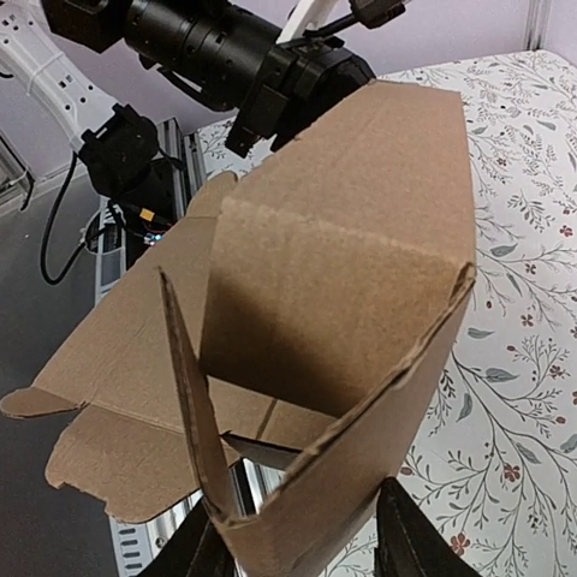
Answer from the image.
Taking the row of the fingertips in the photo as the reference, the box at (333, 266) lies above it.
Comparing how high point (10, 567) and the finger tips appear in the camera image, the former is lower.
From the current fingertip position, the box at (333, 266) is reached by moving 5 millimeters to the right, 59 millimeters up and 6 millimeters forward.
